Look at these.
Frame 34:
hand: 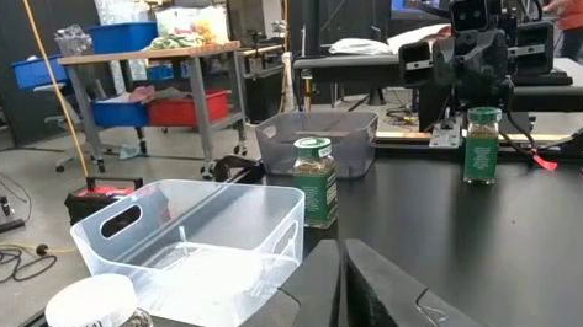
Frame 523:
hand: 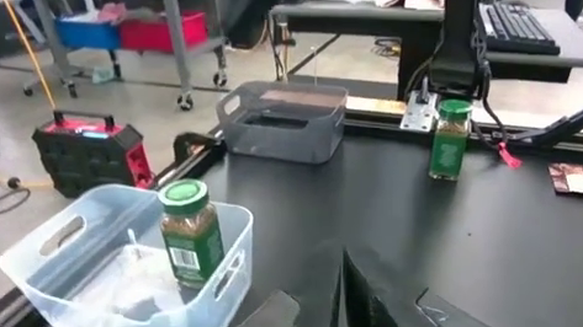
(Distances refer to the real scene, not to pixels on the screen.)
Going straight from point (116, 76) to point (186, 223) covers 402 cm.
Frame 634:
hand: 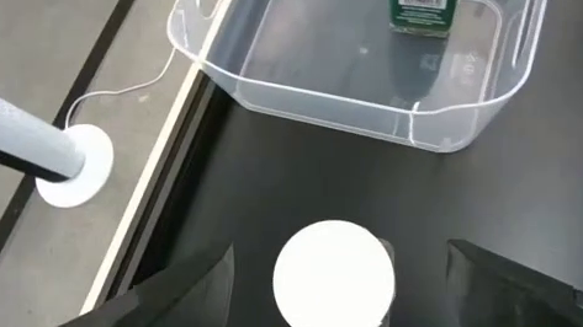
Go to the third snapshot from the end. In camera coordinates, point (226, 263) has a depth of 44 cm.
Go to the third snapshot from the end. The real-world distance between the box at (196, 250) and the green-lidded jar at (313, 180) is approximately 16 cm.
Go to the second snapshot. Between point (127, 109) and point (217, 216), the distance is 315 cm.
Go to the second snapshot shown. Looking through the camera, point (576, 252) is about 42 cm away.
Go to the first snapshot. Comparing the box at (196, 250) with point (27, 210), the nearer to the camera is the box at (196, 250).
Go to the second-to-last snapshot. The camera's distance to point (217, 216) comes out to 40 cm.
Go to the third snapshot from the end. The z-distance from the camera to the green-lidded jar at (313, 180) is 48 cm.
